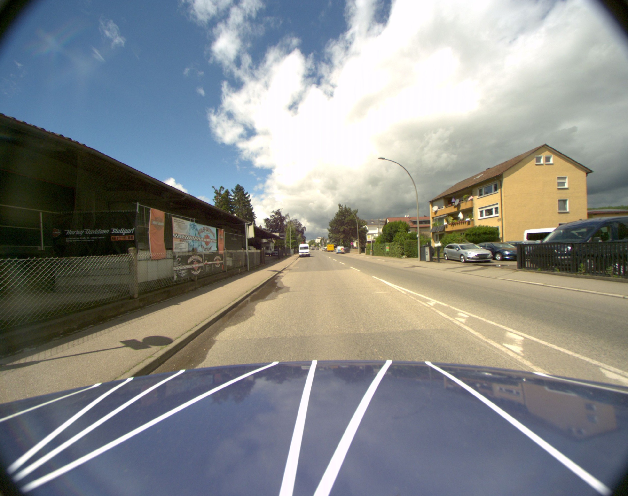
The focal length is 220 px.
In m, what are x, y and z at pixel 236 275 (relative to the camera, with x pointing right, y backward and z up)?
(-4.60, -12.84, -1.42)

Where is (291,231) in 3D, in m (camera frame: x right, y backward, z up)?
(-7.03, -64.18, 5.46)

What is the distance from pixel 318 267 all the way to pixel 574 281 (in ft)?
48.2

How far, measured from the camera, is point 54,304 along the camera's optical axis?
241 inches

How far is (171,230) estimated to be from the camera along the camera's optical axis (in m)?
8.75

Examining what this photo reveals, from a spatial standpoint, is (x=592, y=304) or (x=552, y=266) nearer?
(x=592, y=304)

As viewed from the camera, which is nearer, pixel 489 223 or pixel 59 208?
pixel 59 208

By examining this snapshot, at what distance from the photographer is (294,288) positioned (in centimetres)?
955

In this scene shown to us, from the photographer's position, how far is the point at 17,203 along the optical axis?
7.54 m

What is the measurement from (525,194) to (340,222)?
37430 millimetres

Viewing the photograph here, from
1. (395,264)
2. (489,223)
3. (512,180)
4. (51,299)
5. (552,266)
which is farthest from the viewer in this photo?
(489,223)

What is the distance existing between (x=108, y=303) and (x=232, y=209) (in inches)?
2526

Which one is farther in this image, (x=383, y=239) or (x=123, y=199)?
(x=383, y=239)

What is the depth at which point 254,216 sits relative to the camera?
70.2 meters

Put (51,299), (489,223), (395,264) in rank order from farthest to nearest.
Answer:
(489,223) → (395,264) → (51,299)

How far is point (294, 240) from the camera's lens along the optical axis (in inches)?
2499

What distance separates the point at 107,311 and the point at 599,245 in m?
15.7

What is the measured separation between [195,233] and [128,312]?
5.78 meters

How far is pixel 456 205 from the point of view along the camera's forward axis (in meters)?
32.3

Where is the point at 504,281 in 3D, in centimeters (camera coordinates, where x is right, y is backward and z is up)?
(838, -975, -135)

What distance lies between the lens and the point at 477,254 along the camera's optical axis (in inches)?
629

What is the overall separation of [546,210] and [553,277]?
23330 mm

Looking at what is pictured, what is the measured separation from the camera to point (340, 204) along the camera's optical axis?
5799 centimetres
